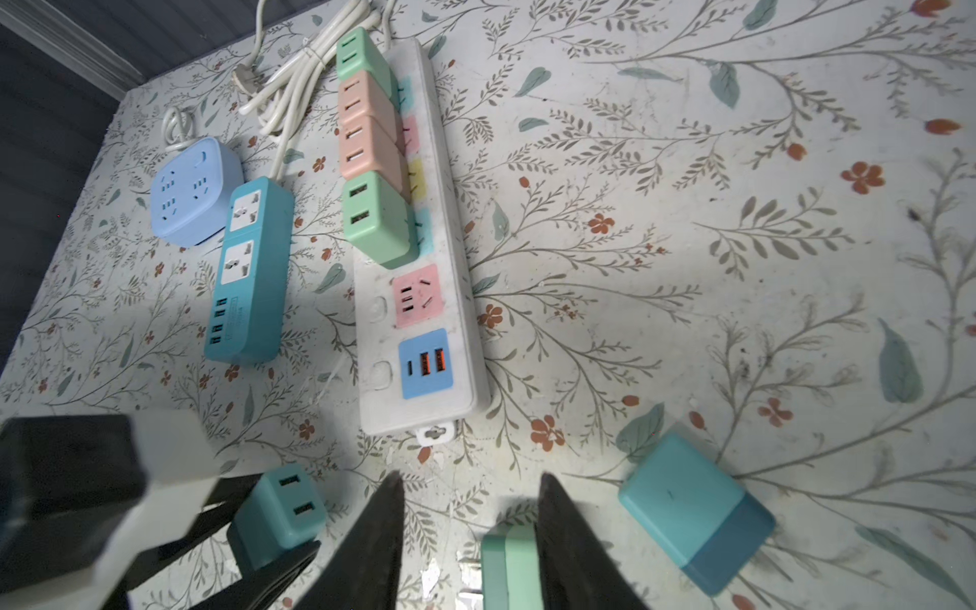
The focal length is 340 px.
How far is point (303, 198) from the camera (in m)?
0.34
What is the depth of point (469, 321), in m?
0.21
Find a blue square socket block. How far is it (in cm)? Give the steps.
Position in the image: (191, 191)
Endpoints: (172, 243), (216, 139)
Size in the image = sqrt((216 - 172)^2 + (243 - 139)^2) = 113 px
Real size: about 11.4 cm
Depth = focal length * real size / size in the image = 340 * 11.4 / 113 = 34.3 cm
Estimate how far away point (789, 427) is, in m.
0.16
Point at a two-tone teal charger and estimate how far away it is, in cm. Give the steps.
Position in the image: (697, 512)
Endpoints: (662, 547), (727, 474)
Size in the image = sqrt((727 - 662)^2 + (547 - 474)^2) = 98 px
Real size: about 4.0 cm
Depth = focal length * real size / size in the image = 340 * 4.0 / 98 = 13.9 cm
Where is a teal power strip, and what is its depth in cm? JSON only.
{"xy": [247, 296], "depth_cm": 28.1}
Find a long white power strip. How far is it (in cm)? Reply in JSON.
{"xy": [379, 339], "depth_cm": 22.2}
